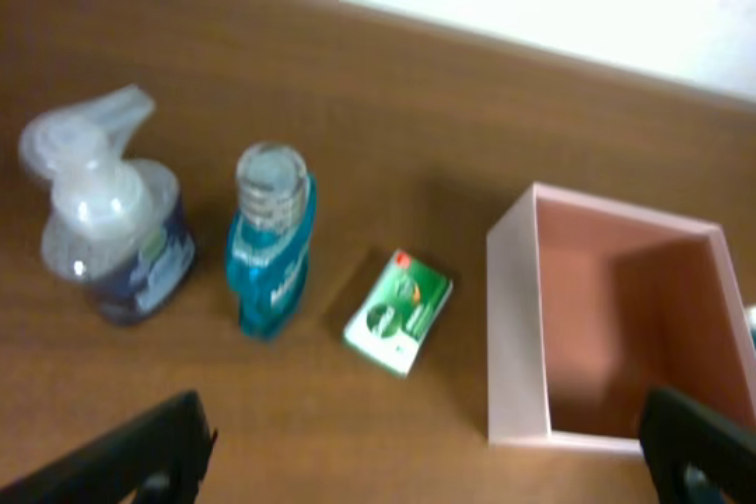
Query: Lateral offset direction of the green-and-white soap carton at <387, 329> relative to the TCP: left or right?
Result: Left for the green-and-white soap carton at <387, 329>.
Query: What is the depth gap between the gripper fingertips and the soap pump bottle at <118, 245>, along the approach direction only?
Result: 15 cm from the fingertips.
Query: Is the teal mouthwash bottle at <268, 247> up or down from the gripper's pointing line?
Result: For pointing at the teal mouthwash bottle at <268, 247>, the required vertical shift in the tool frame is down.
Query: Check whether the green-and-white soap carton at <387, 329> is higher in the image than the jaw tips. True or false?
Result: True.
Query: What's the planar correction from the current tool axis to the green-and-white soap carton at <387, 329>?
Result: The in-plane displacement from the gripper axis to the green-and-white soap carton at <387, 329> amounts to 3 cm to the left and 13 cm down.
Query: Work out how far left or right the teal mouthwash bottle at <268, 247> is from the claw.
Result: For the teal mouthwash bottle at <268, 247>: 8 cm to the left.
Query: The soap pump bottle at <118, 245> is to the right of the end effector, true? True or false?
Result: false
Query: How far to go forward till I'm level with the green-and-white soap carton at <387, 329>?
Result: 21 cm ahead.
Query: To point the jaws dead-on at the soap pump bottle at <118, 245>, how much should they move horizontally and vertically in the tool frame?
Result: In the gripper's frame, pointing the fingers straight at the soap pump bottle at <118, 245> calls for a shift of 17 cm to the left and 3 cm down.
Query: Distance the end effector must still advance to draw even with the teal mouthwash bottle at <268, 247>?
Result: 14 cm forward.
